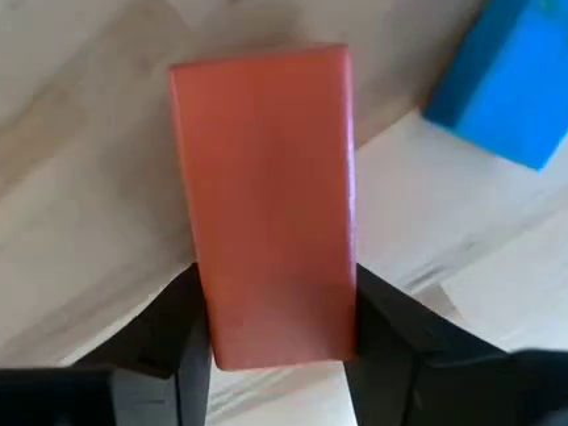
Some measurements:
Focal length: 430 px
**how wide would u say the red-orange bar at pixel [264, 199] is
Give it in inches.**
1.2 in

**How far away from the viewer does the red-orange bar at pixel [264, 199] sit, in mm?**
77 mm

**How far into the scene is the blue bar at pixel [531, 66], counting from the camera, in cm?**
8.2 cm

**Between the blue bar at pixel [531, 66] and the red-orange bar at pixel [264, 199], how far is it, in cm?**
5.8 cm

